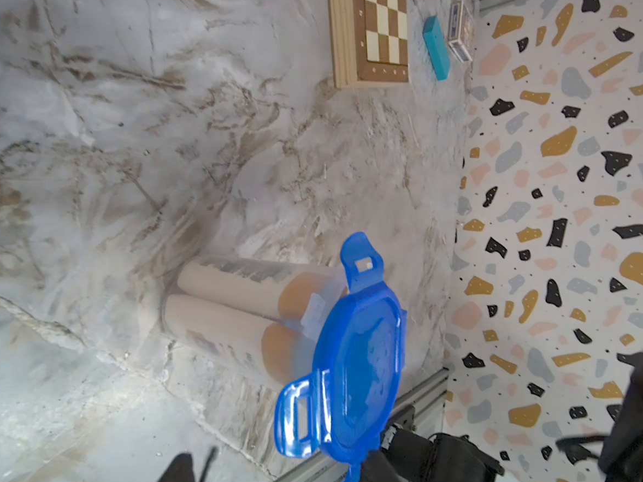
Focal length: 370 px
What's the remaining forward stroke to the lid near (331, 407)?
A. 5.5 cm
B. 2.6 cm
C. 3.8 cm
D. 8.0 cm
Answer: A
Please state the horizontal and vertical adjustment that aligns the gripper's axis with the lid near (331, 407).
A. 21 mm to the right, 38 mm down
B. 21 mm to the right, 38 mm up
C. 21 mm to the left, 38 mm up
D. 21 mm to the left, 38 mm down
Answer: A
